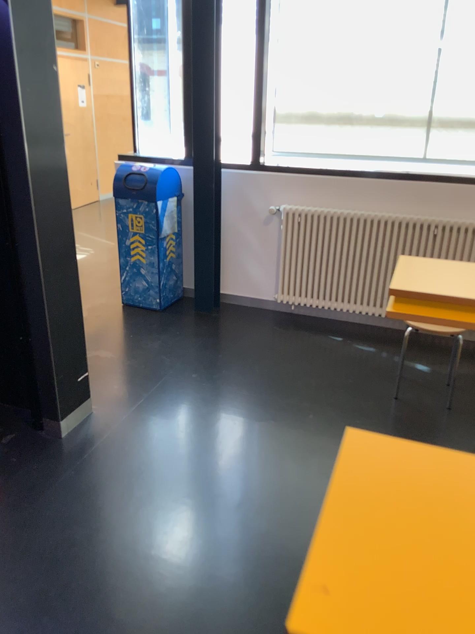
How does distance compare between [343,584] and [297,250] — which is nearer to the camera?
[343,584]

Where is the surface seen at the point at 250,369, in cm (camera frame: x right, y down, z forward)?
(8, 37, 326)

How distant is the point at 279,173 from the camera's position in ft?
12.5

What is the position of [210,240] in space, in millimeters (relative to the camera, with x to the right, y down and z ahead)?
(-193, -513, 3848)

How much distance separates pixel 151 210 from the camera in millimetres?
3896

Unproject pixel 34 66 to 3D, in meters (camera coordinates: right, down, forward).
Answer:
(-0.78, -0.94, 2.02)

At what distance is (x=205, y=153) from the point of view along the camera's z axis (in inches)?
143

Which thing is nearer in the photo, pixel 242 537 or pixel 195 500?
pixel 242 537

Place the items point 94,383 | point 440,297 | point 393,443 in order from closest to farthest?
point 393,443, point 440,297, point 94,383

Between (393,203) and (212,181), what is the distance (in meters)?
1.26

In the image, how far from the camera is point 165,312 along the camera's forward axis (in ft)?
13.4

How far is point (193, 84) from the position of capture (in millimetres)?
3525

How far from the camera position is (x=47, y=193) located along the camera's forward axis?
2201 mm

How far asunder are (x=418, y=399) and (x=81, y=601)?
2.03 meters

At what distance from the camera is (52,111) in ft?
6.99

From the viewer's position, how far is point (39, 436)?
2543mm

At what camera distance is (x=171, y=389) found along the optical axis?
119 inches

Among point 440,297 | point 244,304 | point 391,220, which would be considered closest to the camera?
point 440,297

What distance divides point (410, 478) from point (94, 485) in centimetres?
164

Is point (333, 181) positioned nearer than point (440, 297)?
No

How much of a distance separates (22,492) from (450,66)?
3448 mm

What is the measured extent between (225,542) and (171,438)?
0.71 meters

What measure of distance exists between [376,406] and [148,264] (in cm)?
201
